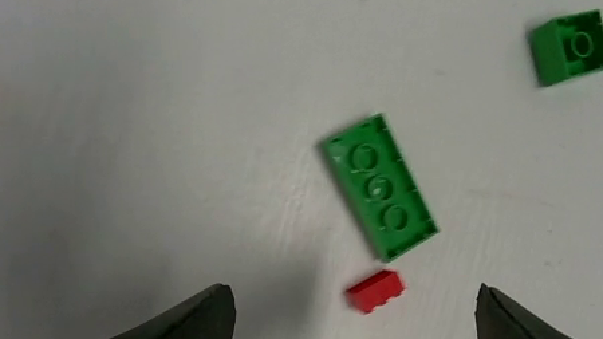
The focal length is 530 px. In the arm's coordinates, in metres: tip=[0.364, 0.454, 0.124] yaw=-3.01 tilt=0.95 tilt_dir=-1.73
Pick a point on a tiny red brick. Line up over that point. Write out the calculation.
Tiny red brick: pixel (374, 291)
Spot straight below the gripper: (280, 276)
Offset right in the image ≈ 0.041 m
Offset up in the image ≈ -0.006 m
Image right, in the arm's axes = (cos(yaw), sin(yaw)) = (cos(-3.01), sin(-3.01)) = (-0.991, -0.131)
Image up, in the arm's axes = (-sin(yaw), cos(yaw)) = (0.131, -0.991)
Move = offset right * image right + offset up * image up = 0.041 * (-0.991, -0.131) + (-0.006) * (0.131, -0.991) = (-0.041, 0.001) m
Target = tip + move = (0.364, 0.454) + (-0.041, 0.001) = (0.323, 0.455) m
Distance to move = sqrt((-0.041)^2 + 0.001^2) = 0.041 m
Lined up before moving (within 0.02 m)? 0.041 >= 0.02, so no
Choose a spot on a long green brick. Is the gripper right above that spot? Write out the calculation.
Long green brick: pixel (379, 186)
Spot straight below the gripper: (280, 276)
Offset right in the image ≈ 0.045 m
Offset up in the image ≈ 0.042 m
Image right, in the arm's axes = (cos(yaw), sin(yaw)) = (cos(-3.01), sin(-3.01)) = (-0.991, -0.131)
Image up, in the arm's axes = (-sin(yaw), cos(yaw)) = (0.131, -0.991)
Move = offset right * image right + offset up * image up = 0.045 * (-0.991, -0.131) + 0.042 * (0.131, -0.991) = (-0.039, -0.048) m
Target = tip + move = (0.364, 0.454) + (-0.039, -0.048) = (0.325, 0.406) m
Distance to move = sqrt((-0.039)^2 + (-0.048)^2) = 0.062 m
Lined up (within 0.02 m)? 0.062 >= 0.02, so no
